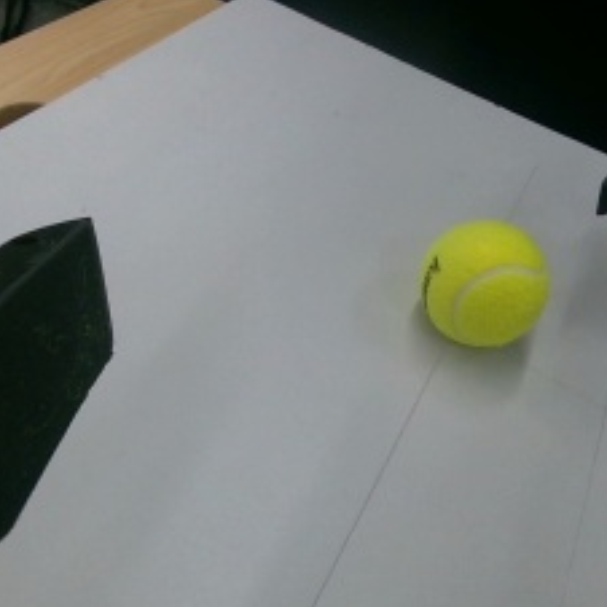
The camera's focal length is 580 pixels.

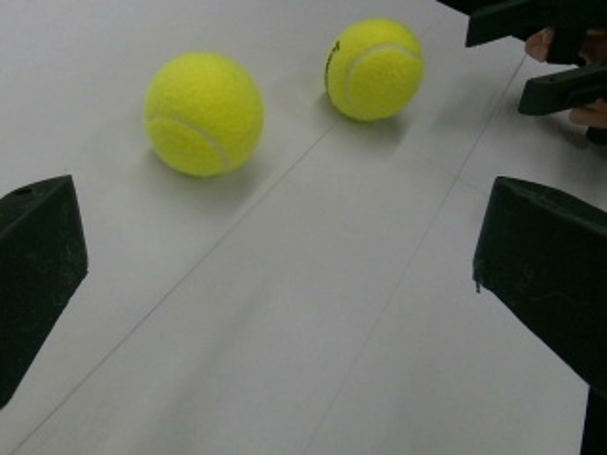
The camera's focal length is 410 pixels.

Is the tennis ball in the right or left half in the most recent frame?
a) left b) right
a) left
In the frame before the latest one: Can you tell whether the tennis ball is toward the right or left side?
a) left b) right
b) right
